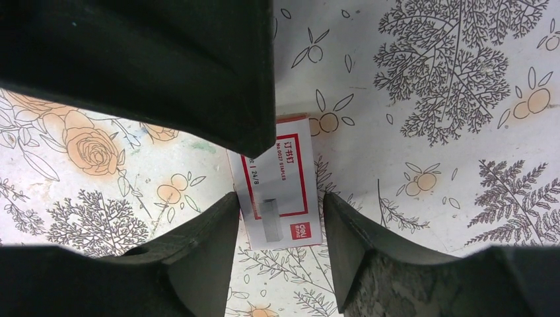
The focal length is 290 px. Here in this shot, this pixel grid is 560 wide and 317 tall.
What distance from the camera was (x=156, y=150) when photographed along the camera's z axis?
5.60 inches

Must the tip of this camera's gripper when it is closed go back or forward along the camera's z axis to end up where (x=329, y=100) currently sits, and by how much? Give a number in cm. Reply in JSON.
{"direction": "back", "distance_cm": 1.9}

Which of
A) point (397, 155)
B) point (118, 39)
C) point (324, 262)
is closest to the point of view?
point (118, 39)

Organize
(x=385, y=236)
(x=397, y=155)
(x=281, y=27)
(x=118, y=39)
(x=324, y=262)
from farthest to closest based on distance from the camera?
(x=324, y=262) → (x=397, y=155) → (x=281, y=27) → (x=385, y=236) → (x=118, y=39)

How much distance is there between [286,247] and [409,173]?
2.91 inches

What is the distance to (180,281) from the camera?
0.07 meters

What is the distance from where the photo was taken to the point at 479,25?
0.12 meters

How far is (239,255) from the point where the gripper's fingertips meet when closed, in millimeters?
49

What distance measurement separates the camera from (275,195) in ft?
0.45

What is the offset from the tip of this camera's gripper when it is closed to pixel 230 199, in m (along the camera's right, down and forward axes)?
(-0.022, -0.002, -0.022)

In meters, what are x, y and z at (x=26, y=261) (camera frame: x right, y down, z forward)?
(-0.030, 0.012, 0.033)

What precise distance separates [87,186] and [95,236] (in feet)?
0.11

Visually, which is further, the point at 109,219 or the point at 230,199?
the point at 109,219

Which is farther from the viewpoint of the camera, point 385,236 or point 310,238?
point 310,238

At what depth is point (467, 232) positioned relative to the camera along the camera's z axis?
0.523 ft

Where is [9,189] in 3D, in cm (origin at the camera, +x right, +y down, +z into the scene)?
(-14.7, 1.5, 15.3)

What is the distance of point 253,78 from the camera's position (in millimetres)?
75

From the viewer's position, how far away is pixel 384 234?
0.09 metres

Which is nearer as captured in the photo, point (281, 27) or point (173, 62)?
point (173, 62)

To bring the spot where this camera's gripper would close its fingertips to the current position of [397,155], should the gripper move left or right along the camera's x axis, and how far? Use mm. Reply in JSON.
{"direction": "right", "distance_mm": 57}

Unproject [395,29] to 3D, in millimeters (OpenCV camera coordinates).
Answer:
(47, -55, 118)

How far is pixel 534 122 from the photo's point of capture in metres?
0.13

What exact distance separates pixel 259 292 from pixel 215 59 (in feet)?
0.51

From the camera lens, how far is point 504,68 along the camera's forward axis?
0.406 feet

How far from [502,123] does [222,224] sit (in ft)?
0.45

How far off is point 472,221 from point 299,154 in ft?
0.35

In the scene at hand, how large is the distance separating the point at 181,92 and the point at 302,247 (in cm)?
12.0
